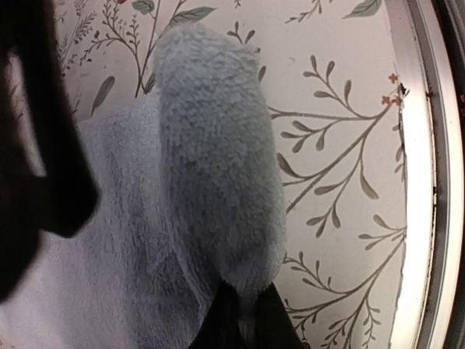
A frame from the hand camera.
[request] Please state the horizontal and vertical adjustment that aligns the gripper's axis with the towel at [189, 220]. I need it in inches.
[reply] left: 0.8 and up: 1.1
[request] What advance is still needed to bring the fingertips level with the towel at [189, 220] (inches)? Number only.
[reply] 0.4
